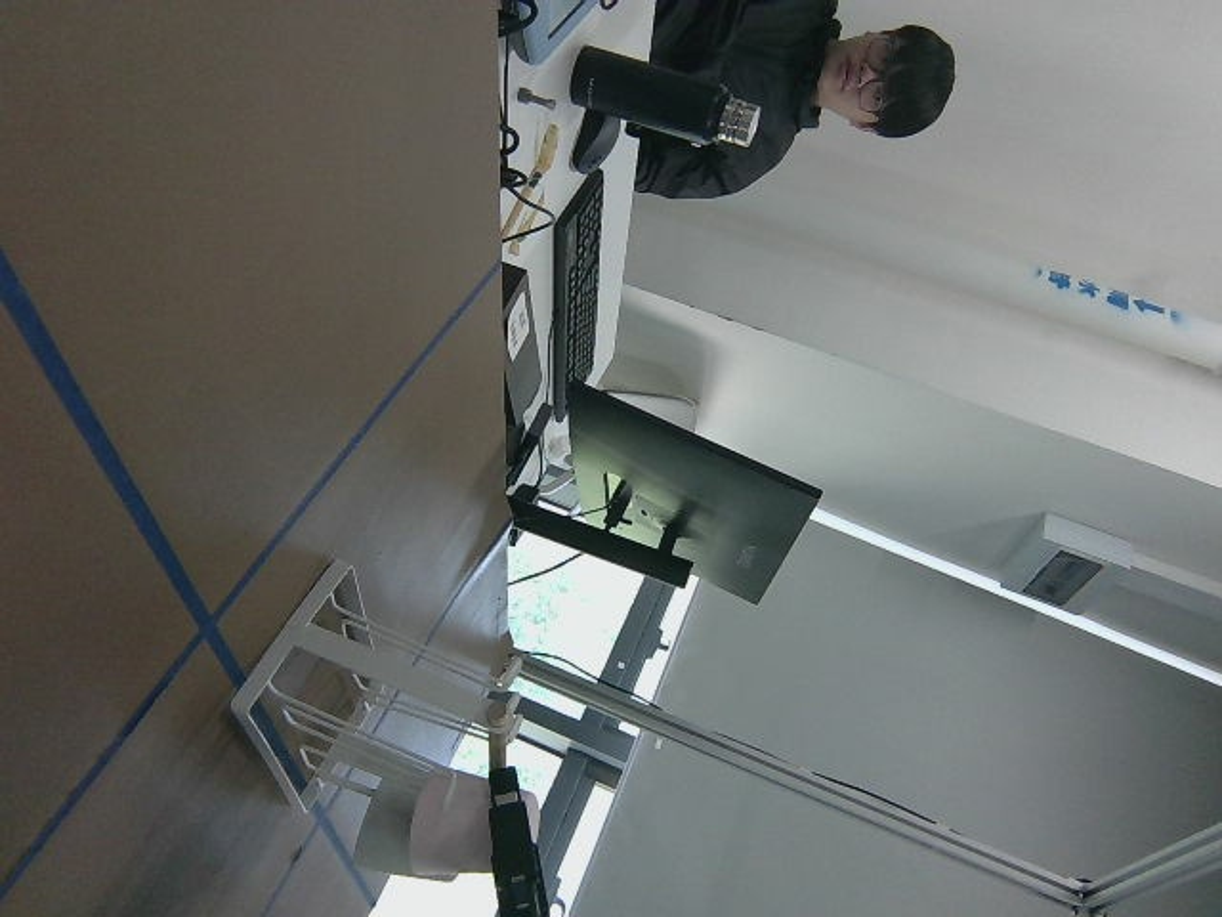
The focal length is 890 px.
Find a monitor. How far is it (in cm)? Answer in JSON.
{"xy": [663, 488], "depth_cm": 115.2}
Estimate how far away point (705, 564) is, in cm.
134.3
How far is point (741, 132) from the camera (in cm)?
105.3
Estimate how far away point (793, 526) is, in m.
1.078
